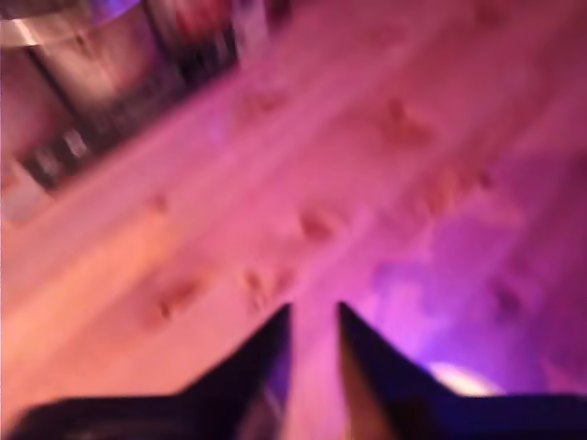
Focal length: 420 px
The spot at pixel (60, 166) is 2.1 cm above the table.
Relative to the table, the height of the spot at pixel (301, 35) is 0.0 cm.
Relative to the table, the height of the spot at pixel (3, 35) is 12.9 cm.
